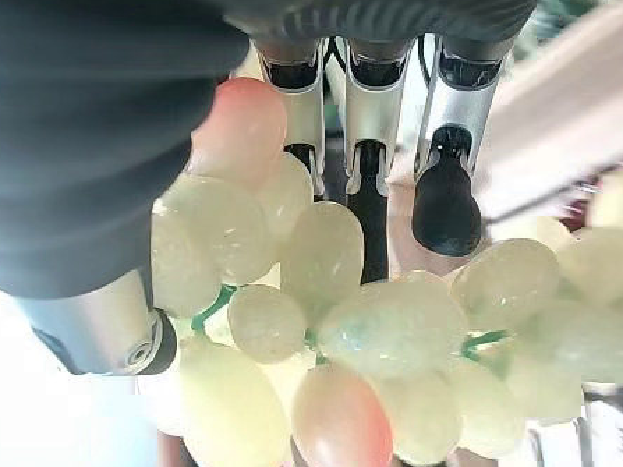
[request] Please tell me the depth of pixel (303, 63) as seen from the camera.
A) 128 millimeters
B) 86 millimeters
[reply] A
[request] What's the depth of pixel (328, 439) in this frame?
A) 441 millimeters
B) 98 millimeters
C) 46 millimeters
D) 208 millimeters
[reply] B
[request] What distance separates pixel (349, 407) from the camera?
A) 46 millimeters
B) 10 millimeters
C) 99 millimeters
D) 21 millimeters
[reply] C
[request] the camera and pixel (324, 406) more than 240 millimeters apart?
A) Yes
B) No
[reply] B
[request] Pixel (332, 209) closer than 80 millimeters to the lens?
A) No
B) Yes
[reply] A
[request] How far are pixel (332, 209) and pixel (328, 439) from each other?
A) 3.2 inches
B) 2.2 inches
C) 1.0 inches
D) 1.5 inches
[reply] B
